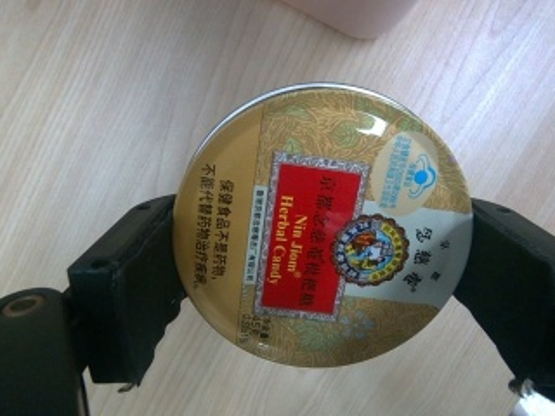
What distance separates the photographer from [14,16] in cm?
20.7

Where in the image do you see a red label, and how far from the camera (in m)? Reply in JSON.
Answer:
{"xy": [323, 226], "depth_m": 0.084}

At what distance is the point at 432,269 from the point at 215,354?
177mm

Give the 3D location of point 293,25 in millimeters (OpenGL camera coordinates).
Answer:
(9, 97, -199)

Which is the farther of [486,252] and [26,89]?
[26,89]

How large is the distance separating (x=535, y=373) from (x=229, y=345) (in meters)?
0.185

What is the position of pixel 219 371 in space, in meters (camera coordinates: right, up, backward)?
(-0.036, -0.101, -0.232)

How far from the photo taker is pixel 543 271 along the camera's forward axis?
0.068m

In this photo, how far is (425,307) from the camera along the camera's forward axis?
91 millimetres

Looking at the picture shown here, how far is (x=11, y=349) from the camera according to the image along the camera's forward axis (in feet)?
0.182

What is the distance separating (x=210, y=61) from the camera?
205 mm

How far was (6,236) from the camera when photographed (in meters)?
0.228

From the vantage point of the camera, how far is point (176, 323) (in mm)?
230

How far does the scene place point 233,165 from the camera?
0.082 metres

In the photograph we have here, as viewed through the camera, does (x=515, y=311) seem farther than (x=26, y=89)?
No

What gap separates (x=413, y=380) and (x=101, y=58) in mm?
258

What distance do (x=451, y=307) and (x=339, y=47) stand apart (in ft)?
0.522
